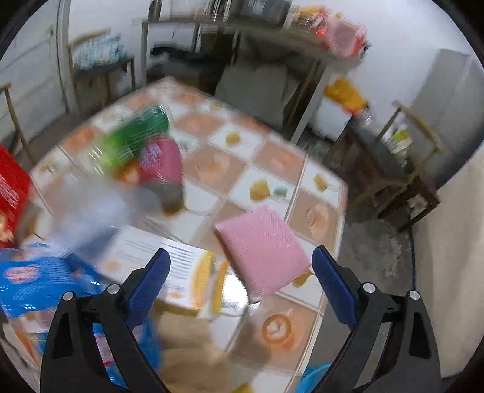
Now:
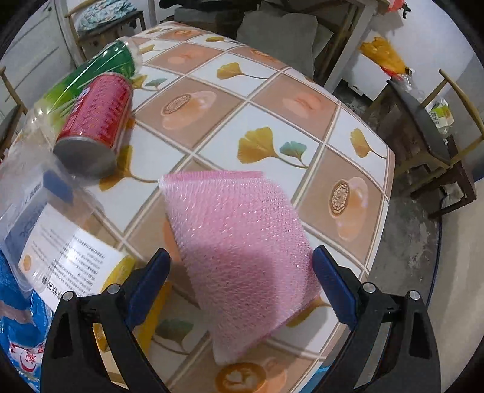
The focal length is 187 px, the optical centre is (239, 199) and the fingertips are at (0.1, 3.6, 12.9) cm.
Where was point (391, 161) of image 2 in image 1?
[344, 191]
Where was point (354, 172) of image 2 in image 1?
[318, 201]
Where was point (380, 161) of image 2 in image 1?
[334, 193]
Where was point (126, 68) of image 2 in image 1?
[165, 131]
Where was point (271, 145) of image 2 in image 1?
[268, 190]
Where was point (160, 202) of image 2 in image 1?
[210, 225]
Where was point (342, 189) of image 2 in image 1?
[310, 212]
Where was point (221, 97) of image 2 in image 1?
[233, 160]
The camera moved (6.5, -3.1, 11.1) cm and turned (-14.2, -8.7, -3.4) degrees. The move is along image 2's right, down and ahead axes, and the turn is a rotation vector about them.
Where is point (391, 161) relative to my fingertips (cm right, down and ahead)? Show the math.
Match in image 1: (344, 191)
Lens distortion: too large to triangulate
Estimated depth ≈ 19.5 cm
Right of the camera ≈ 21.5 cm
Down from the camera ≈ -5.4 cm
Offset = (right, down, depth) - fingertips = (21.5, -5.4, 19.5) - (0.1, 3.6, 12.9) = (21.4, -9.0, 6.6) cm
Between the fingers? no
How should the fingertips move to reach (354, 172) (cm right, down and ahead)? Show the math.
Match in image 1: (318, 201)
Lens distortion: too large to triangulate
Estimated depth ≈ 17.3 cm
Right of the camera ≈ 12.5 cm
Down from the camera ≈ -3.0 cm
Offset = (right, down, depth) - fingertips = (12.5, -3.0, 17.3) - (0.1, 3.6, 12.9) = (12.4, -6.6, 4.4) cm
Between the fingers? no
